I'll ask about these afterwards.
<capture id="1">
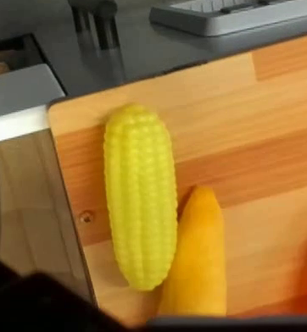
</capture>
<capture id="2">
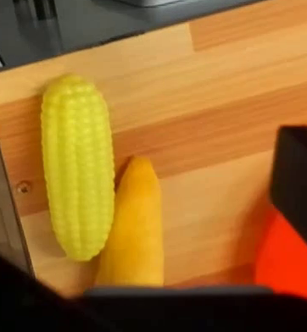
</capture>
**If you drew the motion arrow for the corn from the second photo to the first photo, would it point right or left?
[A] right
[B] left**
[A] right

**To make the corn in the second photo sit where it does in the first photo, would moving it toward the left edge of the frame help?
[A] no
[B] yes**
[A] no

